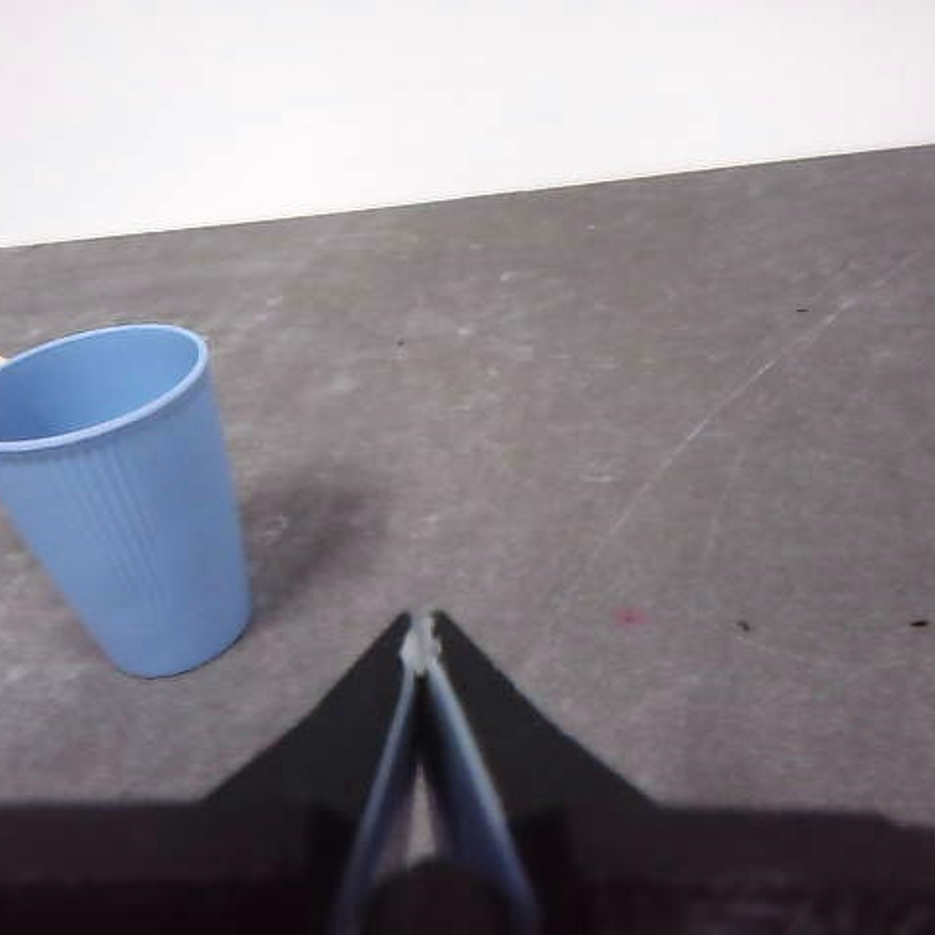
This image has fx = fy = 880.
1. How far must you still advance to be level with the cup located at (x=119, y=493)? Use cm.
About 12.8 centimeters
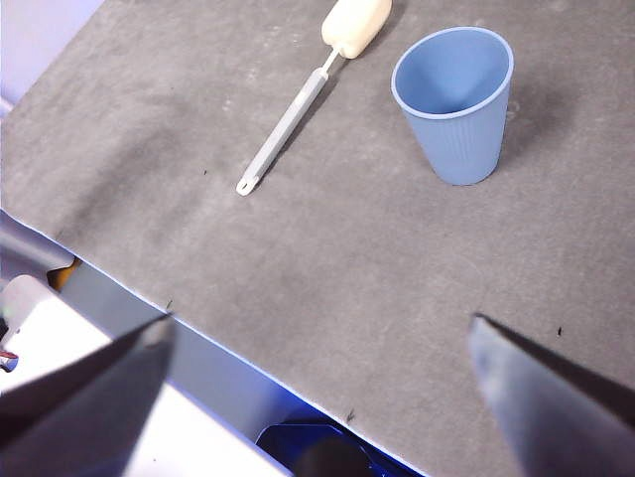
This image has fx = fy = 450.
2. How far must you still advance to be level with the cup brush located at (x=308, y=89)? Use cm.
About 40.4 centimeters
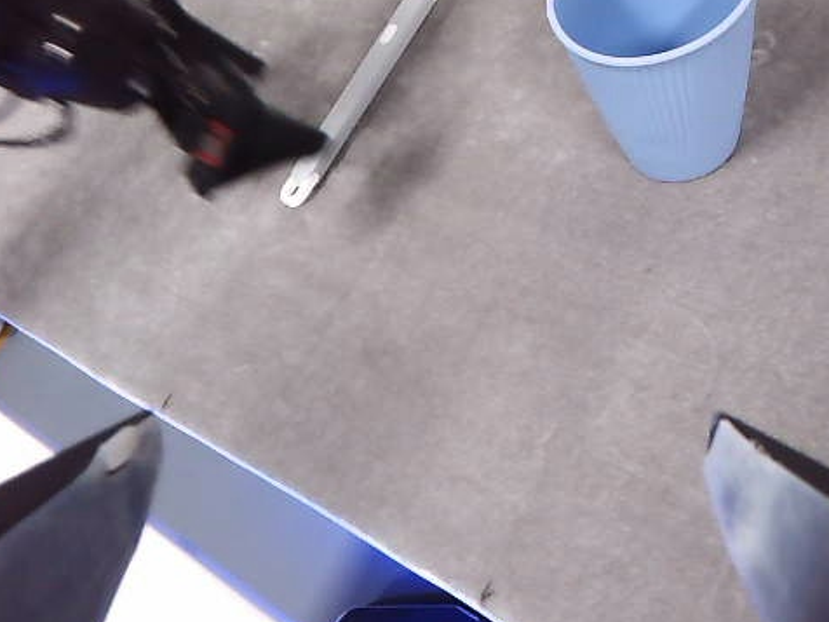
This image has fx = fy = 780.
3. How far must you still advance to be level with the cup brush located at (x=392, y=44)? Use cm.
About 40.0 centimeters
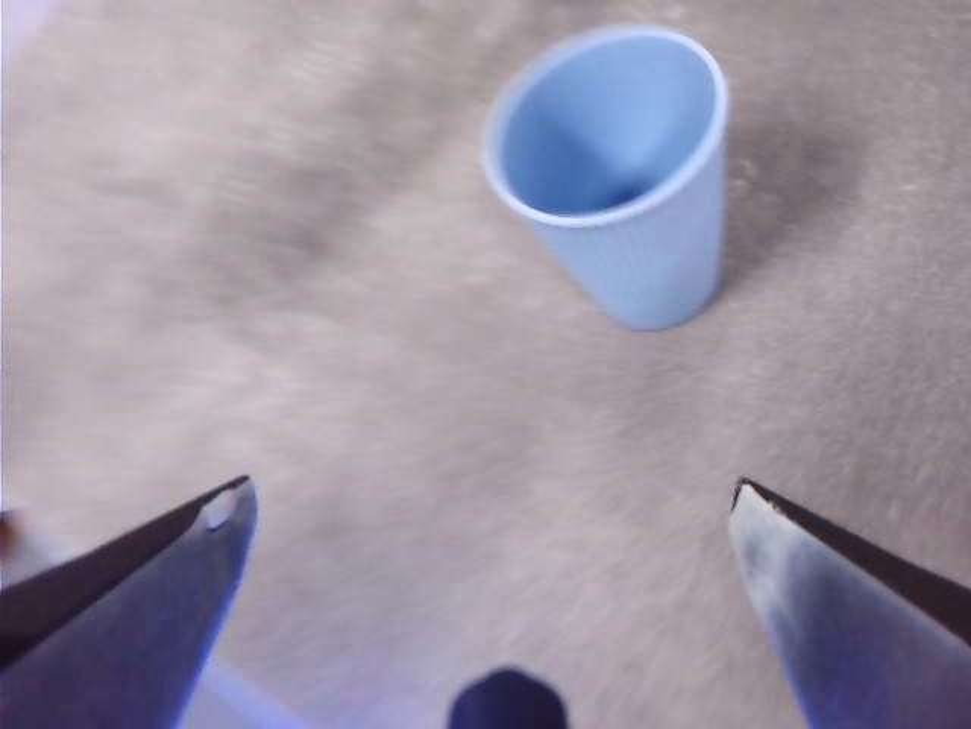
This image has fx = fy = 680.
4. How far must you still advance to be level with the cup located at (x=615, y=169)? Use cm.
About 19.3 centimeters
